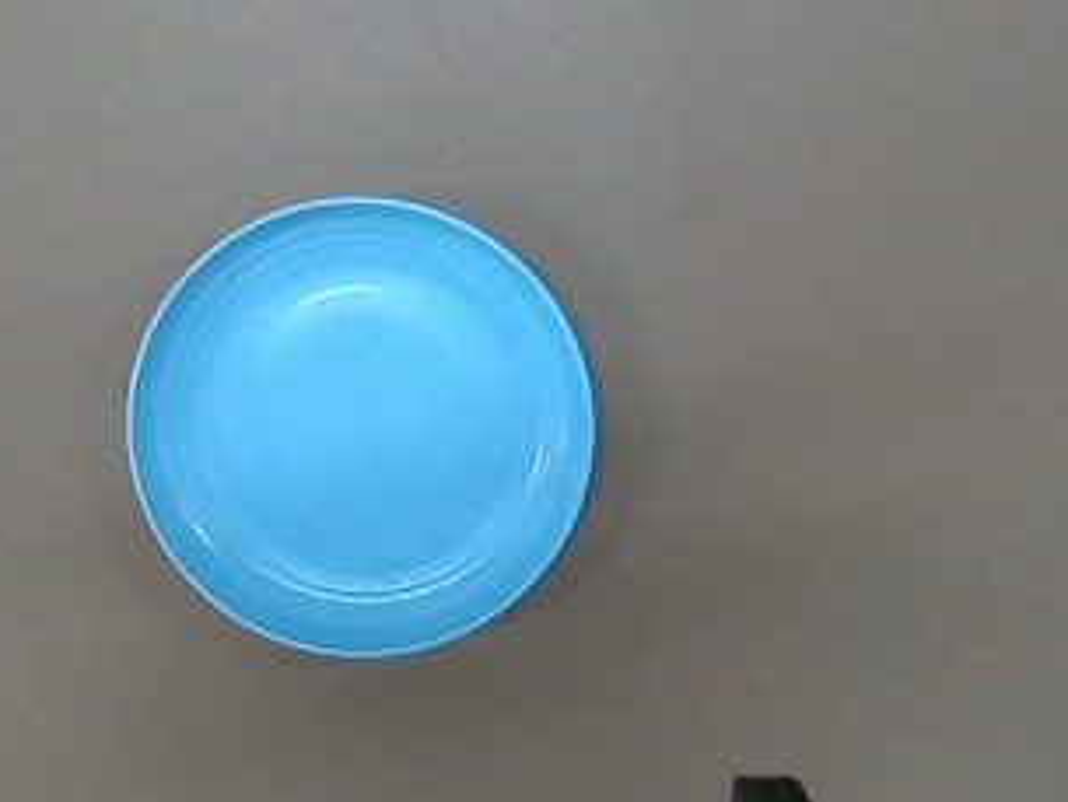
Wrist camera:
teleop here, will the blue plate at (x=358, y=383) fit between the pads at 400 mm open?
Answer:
yes
